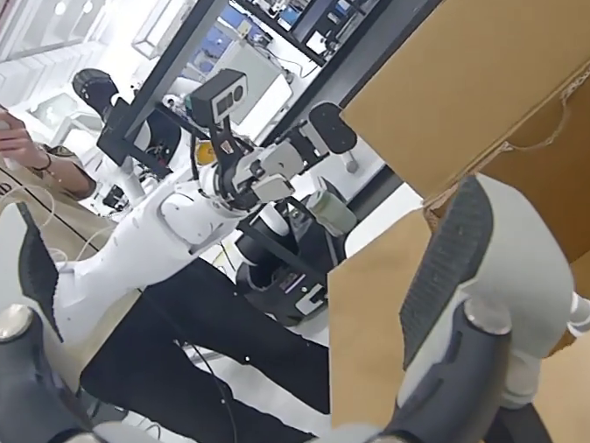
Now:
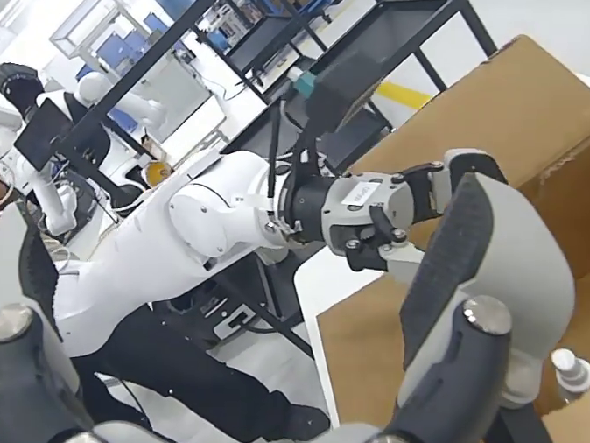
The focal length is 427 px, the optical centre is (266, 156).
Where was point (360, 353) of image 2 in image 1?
[360, 303]
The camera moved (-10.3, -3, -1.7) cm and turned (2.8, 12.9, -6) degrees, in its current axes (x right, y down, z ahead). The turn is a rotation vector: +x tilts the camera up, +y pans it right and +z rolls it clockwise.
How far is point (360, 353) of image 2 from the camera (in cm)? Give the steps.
In image 1: (360, 303)
Lens distortion: small
Without the rotation = (360, 303) rotated by (-2.8, -12.9, 6) degrees = (247, 328)
Disparity in x = 247 - 360 = -113 px
Pixels from centre = 247 - 266 = -19 px
Depth = (focal length * move right - pixels from centre * move ahead) / disparity = (427 * (-10.3) - (-19) * (-1.7)) / (-113) = (-4398.1 - 32.3) / (-113) = -4430.4 / (-113) = 39.2 cm
